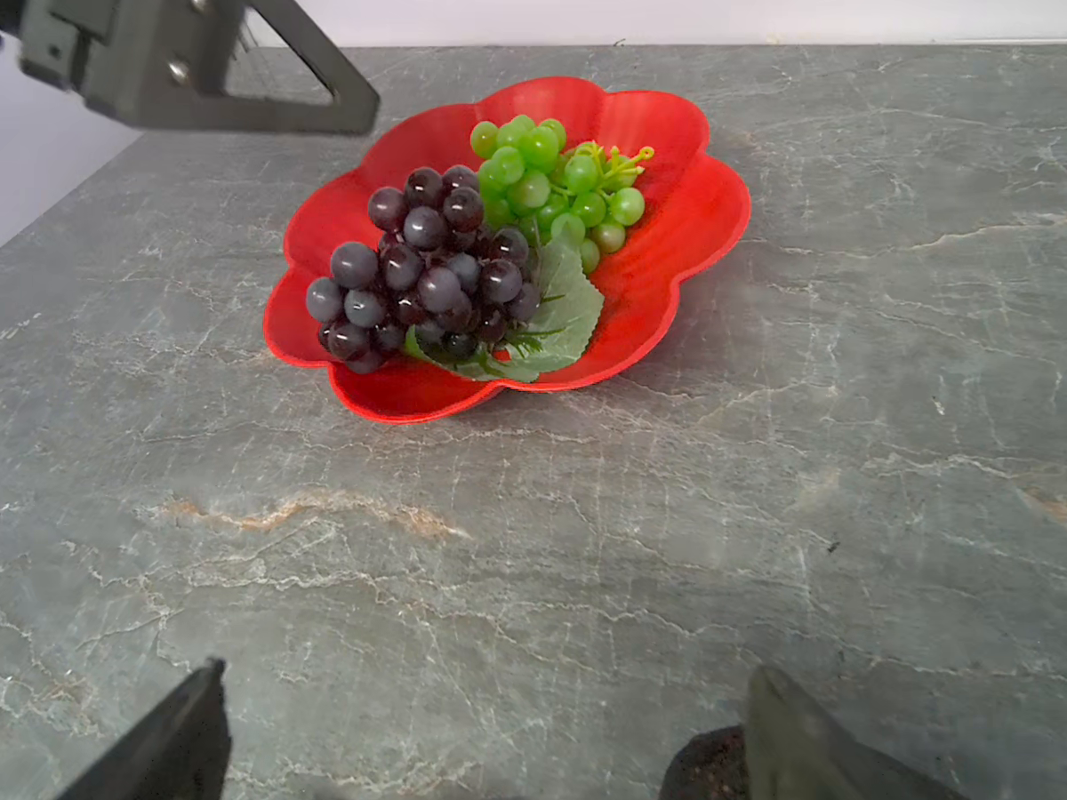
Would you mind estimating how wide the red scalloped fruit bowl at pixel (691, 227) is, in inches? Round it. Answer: About 10 in.
